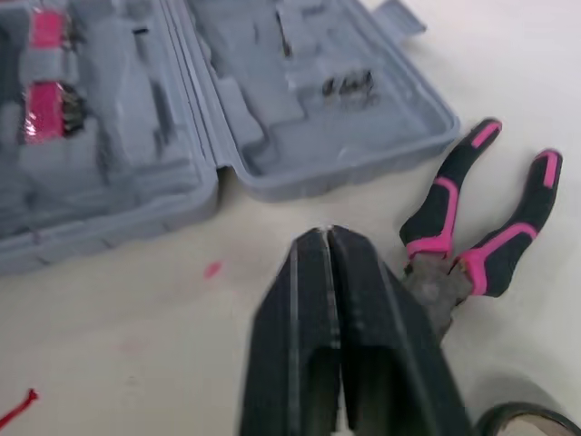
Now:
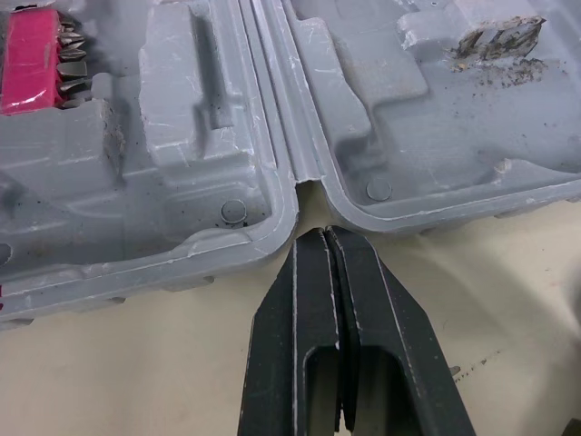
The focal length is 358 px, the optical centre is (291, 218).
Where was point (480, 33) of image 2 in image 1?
[332, 79]
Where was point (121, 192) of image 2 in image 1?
[107, 188]
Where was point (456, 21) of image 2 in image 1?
[318, 74]
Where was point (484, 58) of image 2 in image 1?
[341, 95]
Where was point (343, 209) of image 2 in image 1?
[244, 178]
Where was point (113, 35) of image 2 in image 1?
[98, 96]
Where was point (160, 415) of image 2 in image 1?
[134, 315]
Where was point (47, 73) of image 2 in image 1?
[55, 119]
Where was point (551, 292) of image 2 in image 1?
[385, 225]
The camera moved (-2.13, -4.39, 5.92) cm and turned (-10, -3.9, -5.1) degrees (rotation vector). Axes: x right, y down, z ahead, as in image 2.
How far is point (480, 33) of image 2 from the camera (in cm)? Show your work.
Same point in image 1: (332, 79)
Lens distortion: small
Corrected for the turn = (332, 79) rotated by (10, 3.9, 5.1) degrees = (378, 5)
Disparity in x = 378 - 480 = -102 px
Pixels from centre = 378 - 291 = 87 px
Depth = (focal length * move right - pixels from centre * move ahead) / disparity = (358 * (-2.13) - 87 * 5.92) / (-102) = (-762.54 - 515.04) / (-102) = -1277.58 / (-102) = 12.5 cm
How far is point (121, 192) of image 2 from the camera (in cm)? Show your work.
Same point in image 1: (107, 188)
Lens distortion: small
Corrected for the turn = (107, 188) rotated by (10, 3.9, 5.1) degrees = (137, 110)
Disparity in y = 110 - 192 = -82 px
Pixels from centre = 110 - 218 = -108 px
Depth = (focal length * move down - pixels from centre * move ahead) / disparity = (358 * (-4.39) - (-108) * 5.92) / (-82) = (-1571.62 - (-639.36)) / (-82) = -932.26 / (-82) = 11.4 cm
